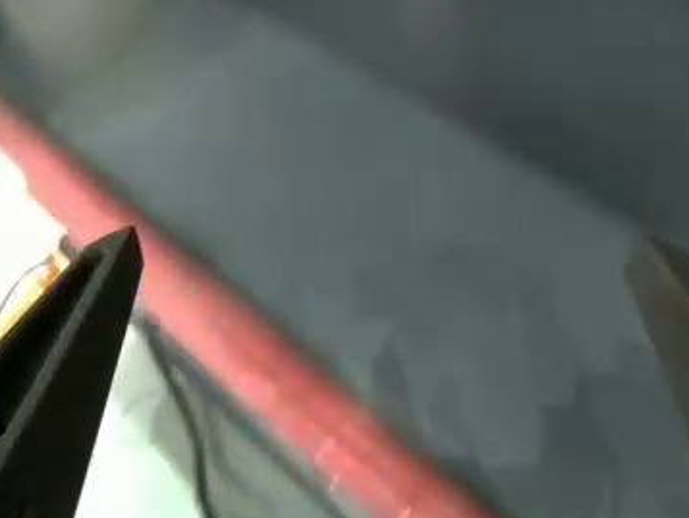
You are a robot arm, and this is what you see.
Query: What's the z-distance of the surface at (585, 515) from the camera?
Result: 24.8 centimeters.
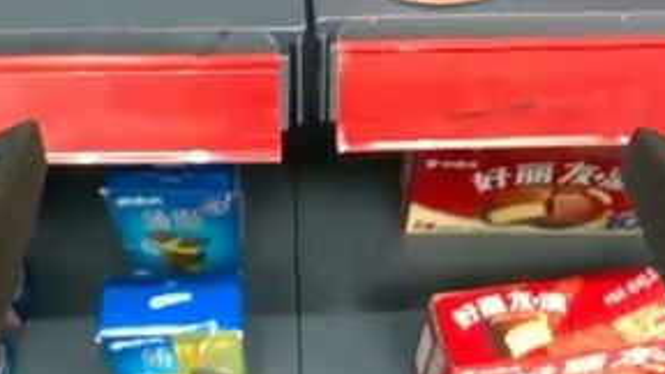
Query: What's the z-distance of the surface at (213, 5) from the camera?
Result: 27.1 centimeters.
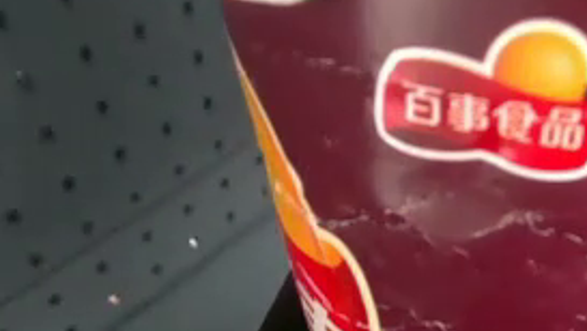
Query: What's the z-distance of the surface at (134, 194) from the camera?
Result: 33.9 centimeters.
